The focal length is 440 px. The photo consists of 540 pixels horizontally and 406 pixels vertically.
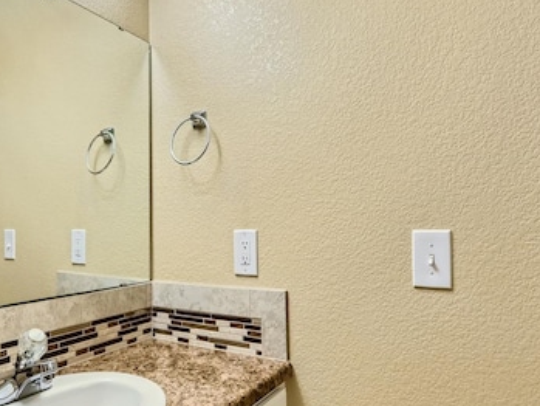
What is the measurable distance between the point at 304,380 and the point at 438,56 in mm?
844

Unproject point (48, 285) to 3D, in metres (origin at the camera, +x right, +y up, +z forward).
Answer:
(-0.59, -0.22, 1.08)

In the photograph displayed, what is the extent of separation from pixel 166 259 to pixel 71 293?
33 cm

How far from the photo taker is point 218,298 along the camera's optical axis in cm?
128

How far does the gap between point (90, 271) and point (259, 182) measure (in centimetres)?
56

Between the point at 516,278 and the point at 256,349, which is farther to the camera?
the point at 256,349

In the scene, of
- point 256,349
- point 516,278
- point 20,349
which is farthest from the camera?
point 256,349

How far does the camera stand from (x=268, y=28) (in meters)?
1.26

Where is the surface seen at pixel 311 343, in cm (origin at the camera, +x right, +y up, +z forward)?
(10, -37, 117)

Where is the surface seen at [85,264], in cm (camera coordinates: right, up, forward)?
(-55, -18, 123)

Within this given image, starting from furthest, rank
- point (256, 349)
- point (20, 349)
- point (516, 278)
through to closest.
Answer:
point (256, 349), point (516, 278), point (20, 349)

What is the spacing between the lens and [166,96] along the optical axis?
1402 millimetres

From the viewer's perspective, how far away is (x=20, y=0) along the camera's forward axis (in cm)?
106

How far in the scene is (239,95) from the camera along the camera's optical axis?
1288 millimetres

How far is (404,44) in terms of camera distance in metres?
1.13

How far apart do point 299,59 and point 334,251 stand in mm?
513

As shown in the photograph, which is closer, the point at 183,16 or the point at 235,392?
the point at 235,392

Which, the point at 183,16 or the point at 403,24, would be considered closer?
the point at 403,24

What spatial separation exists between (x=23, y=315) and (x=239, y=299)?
1.89 ft

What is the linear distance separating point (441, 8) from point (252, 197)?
0.61 metres

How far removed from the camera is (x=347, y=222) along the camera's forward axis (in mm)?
1150

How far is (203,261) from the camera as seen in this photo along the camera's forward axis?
131cm

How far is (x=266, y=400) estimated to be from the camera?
3.47 ft
